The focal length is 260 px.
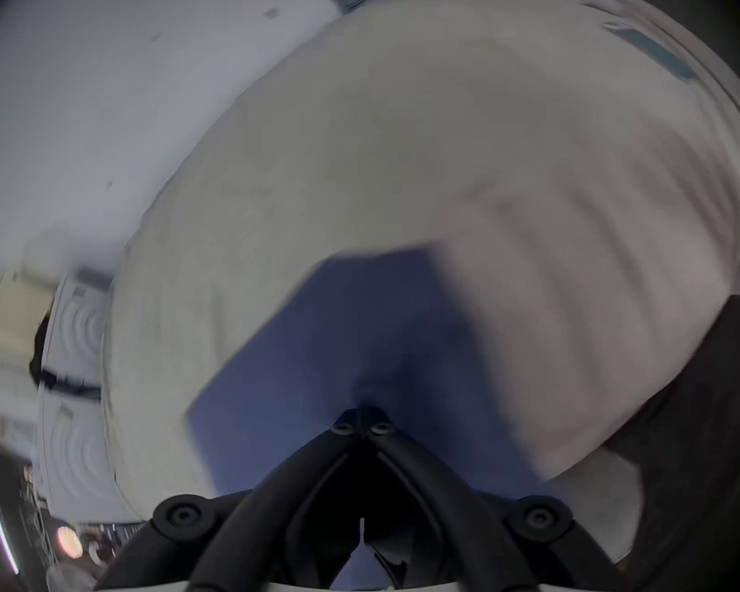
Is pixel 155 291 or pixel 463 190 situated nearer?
pixel 463 190

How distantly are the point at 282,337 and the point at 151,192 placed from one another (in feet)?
3.973

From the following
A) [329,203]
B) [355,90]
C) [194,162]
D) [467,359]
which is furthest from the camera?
[194,162]

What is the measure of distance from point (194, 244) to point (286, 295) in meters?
0.250

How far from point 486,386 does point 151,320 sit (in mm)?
514

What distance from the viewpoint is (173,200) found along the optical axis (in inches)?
20.82

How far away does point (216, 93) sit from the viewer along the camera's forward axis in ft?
2.179

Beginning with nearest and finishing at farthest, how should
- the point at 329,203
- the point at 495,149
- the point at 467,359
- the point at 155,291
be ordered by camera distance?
the point at 467,359, the point at 495,149, the point at 329,203, the point at 155,291

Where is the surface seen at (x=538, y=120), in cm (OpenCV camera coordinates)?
(13.6, -13.9, 14.4)

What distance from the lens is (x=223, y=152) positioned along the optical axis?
0.416 meters

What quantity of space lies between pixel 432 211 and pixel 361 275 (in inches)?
2.59

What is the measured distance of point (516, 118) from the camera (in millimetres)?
154

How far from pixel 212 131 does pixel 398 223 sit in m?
0.829

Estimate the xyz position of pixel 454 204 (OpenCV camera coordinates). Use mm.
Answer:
(57, -60, 159)

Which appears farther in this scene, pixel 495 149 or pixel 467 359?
pixel 495 149

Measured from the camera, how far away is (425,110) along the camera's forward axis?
0.196m

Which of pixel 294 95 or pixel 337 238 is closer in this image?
pixel 337 238

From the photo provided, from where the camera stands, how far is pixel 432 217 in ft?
0.541

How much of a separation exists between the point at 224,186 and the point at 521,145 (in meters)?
0.396

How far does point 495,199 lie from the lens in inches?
5.70

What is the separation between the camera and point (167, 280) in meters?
0.353

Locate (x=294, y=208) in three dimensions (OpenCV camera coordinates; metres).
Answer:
(-0.073, -0.085, 0.233)

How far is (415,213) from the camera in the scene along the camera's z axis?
0.172m
